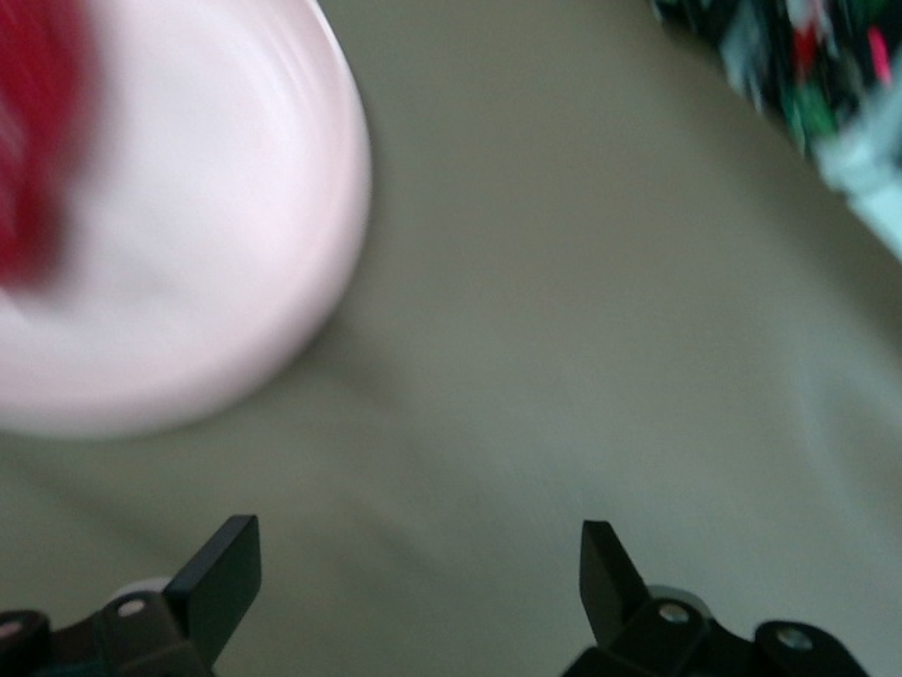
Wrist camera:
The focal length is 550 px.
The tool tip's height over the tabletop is 8.3 cm.
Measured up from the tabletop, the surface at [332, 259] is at 2.0 cm.
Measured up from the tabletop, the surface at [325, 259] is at 1.8 cm.
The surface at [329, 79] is 2.3 cm above the tabletop.
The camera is 24.3 cm above the tabletop.
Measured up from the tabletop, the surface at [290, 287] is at 1.5 cm.
